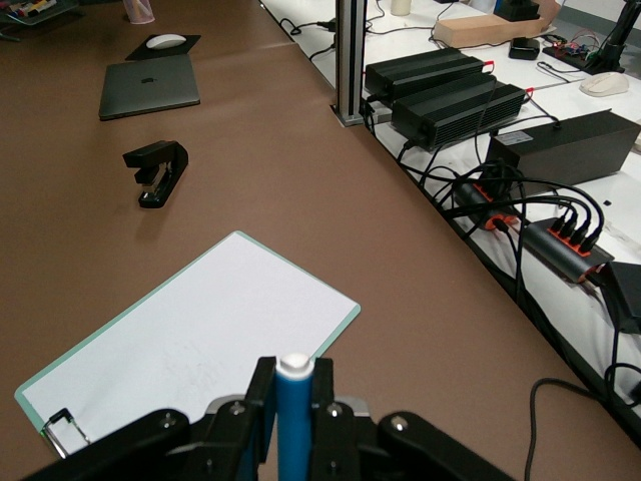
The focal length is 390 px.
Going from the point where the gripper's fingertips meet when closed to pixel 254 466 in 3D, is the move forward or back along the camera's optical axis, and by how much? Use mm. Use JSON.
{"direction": "back", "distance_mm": 48}

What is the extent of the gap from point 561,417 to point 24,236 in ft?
2.34

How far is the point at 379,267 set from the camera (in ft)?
1.66

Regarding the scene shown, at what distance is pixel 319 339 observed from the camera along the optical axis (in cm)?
42.9

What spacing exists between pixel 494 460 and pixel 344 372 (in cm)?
15.5

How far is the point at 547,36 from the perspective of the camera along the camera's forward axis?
44.76 inches

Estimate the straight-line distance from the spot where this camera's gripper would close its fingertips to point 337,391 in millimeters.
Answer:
243

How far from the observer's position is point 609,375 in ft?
1.29

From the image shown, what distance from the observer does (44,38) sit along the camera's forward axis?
1.23m

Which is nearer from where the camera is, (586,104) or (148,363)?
(148,363)

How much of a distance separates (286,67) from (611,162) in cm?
75.1

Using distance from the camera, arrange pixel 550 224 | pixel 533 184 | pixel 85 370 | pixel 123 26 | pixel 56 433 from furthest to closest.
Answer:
1. pixel 123 26
2. pixel 533 184
3. pixel 550 224
4. pixel 85 370
5. pixel 56 433

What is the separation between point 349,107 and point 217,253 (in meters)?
0.43

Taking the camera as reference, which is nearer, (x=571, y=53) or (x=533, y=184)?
(x=533, y=184)

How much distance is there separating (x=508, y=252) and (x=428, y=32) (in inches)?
37.31

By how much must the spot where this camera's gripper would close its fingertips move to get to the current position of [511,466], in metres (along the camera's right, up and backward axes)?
(0.176, -0.137, -0.172)

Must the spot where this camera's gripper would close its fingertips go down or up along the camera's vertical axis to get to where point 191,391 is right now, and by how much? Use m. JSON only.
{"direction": "down", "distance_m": 0.091}

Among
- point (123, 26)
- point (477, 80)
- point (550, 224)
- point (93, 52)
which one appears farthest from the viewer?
point (123, 26)

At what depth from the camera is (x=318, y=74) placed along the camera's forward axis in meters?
0.96

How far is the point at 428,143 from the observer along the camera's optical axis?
0.70 meters

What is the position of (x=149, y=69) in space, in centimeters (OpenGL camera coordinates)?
(-44.4, 44.3, -98.6)

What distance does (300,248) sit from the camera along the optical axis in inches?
21.05

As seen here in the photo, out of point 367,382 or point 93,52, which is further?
point 93,52

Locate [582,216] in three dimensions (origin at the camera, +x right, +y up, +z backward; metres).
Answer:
(0.382, 0.037, -0.566)

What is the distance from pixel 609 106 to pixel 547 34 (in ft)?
1.53

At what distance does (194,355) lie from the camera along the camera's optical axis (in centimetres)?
41.8

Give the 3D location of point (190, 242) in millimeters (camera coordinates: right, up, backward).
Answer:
(-187, 0, -548)
